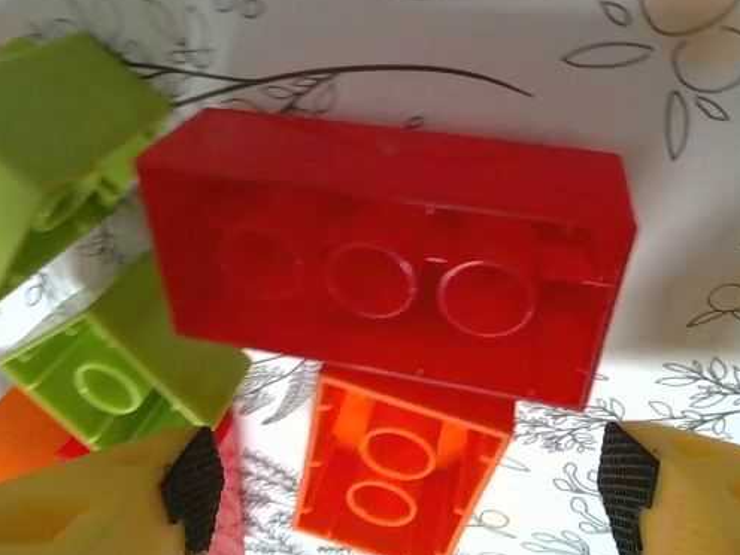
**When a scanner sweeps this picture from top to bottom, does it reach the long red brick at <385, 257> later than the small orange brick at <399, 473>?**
no

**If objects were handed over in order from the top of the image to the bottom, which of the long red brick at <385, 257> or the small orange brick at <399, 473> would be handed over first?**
the long red brick

